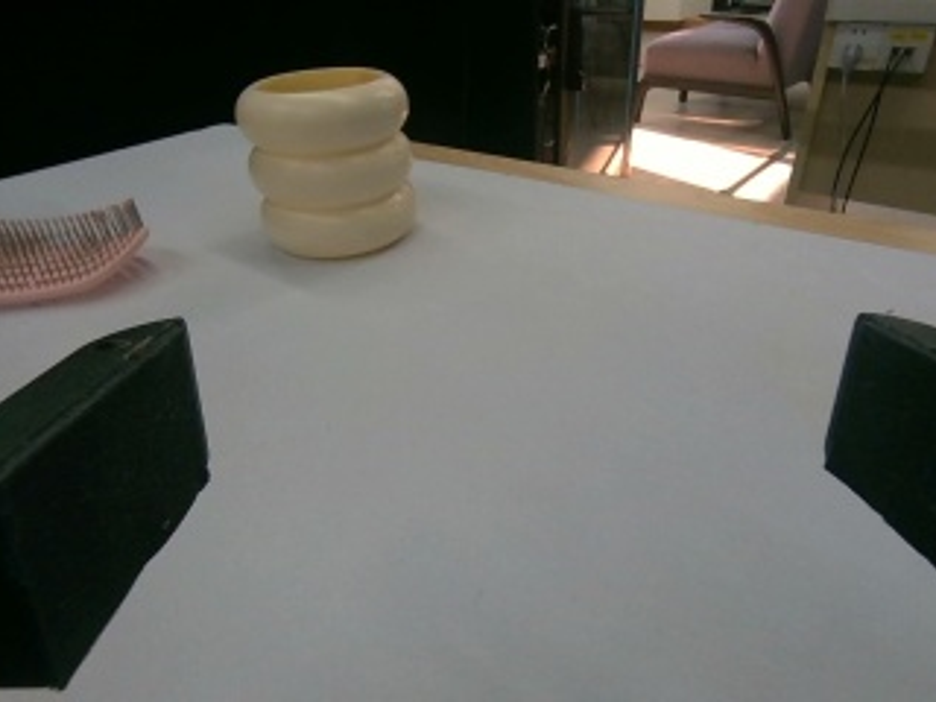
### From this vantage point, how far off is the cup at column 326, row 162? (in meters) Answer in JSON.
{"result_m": 0.37}

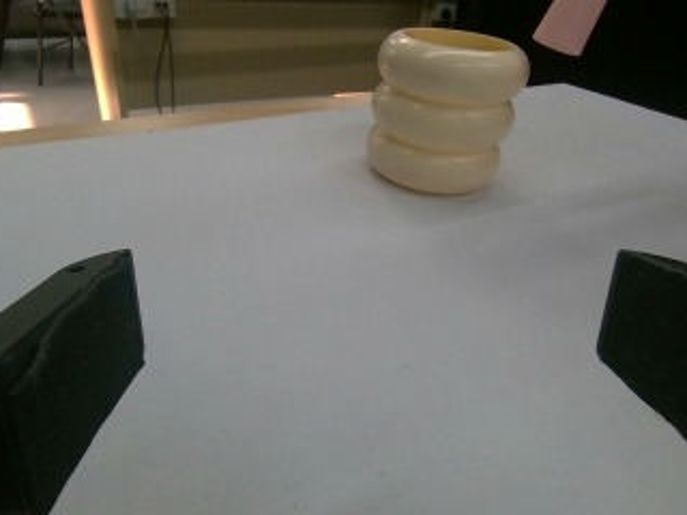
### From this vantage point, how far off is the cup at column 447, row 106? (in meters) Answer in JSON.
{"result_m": 0.30}

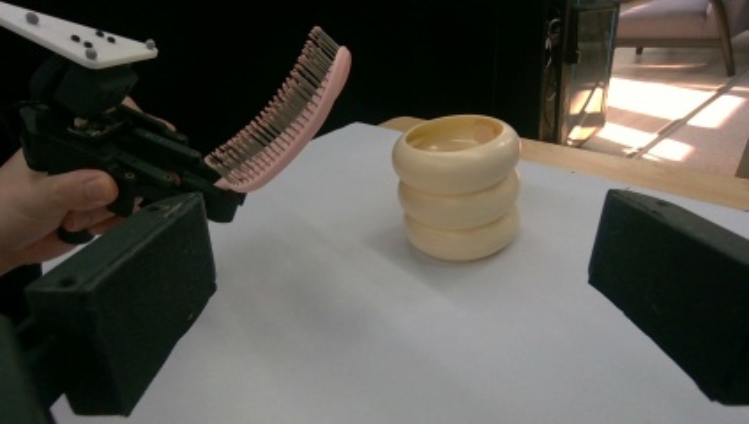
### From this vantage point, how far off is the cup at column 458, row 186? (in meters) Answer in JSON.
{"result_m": 0.28}

